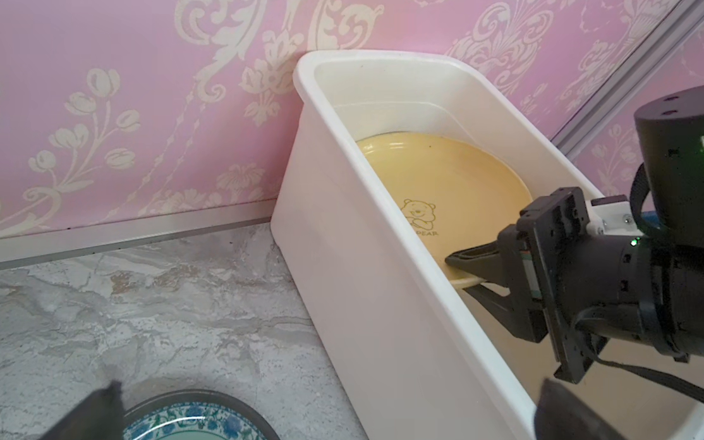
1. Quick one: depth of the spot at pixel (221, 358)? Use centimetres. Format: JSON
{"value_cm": 35.4}
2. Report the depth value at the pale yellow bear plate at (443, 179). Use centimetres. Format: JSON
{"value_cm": 42.3}
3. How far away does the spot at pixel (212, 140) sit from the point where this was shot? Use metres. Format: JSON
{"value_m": 0.380}
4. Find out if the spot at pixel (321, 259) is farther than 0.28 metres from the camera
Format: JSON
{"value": true}
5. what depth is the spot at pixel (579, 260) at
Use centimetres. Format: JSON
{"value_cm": 26.3}
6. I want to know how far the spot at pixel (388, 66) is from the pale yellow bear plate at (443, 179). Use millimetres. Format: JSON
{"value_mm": 116}
